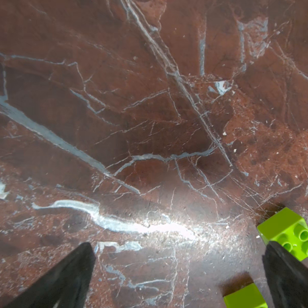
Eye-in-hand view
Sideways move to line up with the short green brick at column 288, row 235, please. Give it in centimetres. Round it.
8 cm to the right
